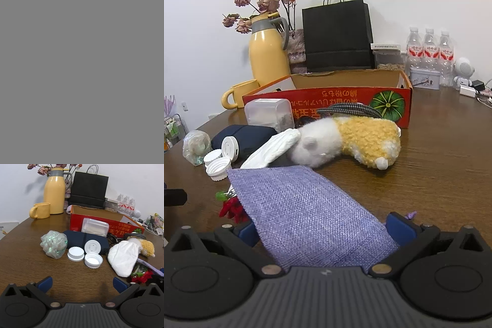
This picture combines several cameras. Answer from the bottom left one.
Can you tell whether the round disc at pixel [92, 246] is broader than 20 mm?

Yes.

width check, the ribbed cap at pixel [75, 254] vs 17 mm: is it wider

Yes.

